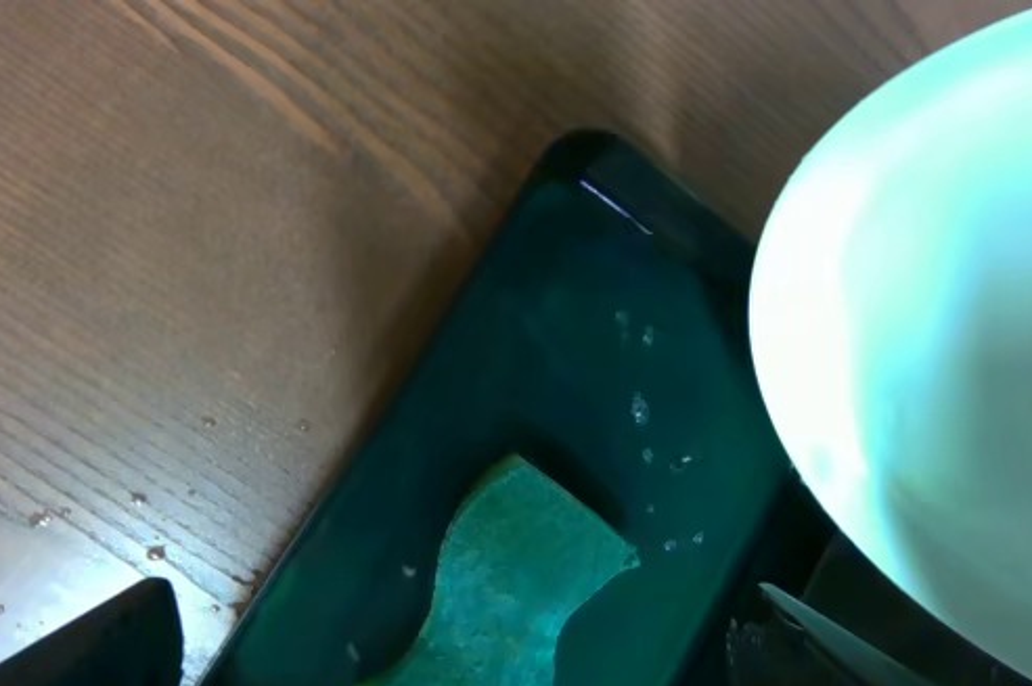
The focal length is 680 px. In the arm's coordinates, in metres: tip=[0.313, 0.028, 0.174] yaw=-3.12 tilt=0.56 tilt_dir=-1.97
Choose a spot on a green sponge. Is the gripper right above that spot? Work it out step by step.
Green sponge: at (532, 553)
Going straight down, the gripper lands at: (342, 483)
Offset right in the picture ≈ 0.069 m
Offset up in the picture ≈ -0.025 m
Picture right, in the arm's axes = (cos(yaw), sin(yaw)) = (cos(-3.12), sin(-3.12)) = (-1.000, -0.022)
Picture up, in the arm's axes = (-sin(yaw), cos(yaw)) = (0.022, -1.000)
Move = offset right × picture right + offset up × picture up = 0.069 × (-1.000, -0.022) + (-0.025) × (0.022, -1.000) = (-0.070, 0.023) m
Goal = tip + move = (0.313, 0.028) + (-0.070, 0.023) = (0.243, 0.051) m
Distance to move = √((-0.070)² + 0.023²) = 0.074 m
Lined up (within 0.02 m)? 0.074 ≥ 0.02, so no
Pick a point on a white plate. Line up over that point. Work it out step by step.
White plate: at (938, 285)
Going straight down, the gripper lands at: (342, 483)
Offset right in the picture ≈ 0.138 m
Offset up in the picture ≈ 0.062 m
Picture right, in the arm's axes = (cos(yaw), sin(yaw)) = (cos(-3.12), sin(-3.12)) = (-1.000, -0.022)
Picture up, in the arm's axes = (-sin(yaw), cos(yaw)) = (0.022, -1.000)
Move = offset right × picture right + offset up × picture up = 0.138 × (-1.000, -0.022) + 0.062 × (0.022, -1.000) = (-0.137, -0.065) m
Goal = tip + move = (0.313, 0.028) + (-0.137, -0.065) = (0.176, -0.037) m
Distance to move = √((-0.137)² + (-0.065)²) = 0.152 m
Lined up before the move (within 0.02 m)? 0.152 ≥ 0.02, so no
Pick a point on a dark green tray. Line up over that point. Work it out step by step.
Dark green tray: at (585, 375)
Going straight down, the gripper lands at: (342, 483)
Offset right in the picture ≈ 0.103 m
Offset up in the picture ≈ 0.045 m
Picture right, in the arm's axes = (cos(yaw), sin(yaw)) = (cos(-3.12), sin(-3.12)) = (-1.000, -0.022)
Picture up, in the arm's axes = (-sin(yaw), cos(yaw)) = (0.022, -1.000)
Move = offset right × picture right + offset up × picture up = 0.103 × (-1.000, -0.022) + 0.045 × (0.022, -1.000) = (-0.102, -0.047) m
Goal = tip + move = (0.313, 0.028) + (-0.102, -0.047) = (0.211, -0.019) m
Distance to move = √((-0.102)² + (-0.047)²) = 0.112 m
Lined up before the move (within 0.02 m)? 0.112 ≥ 0.02, so no
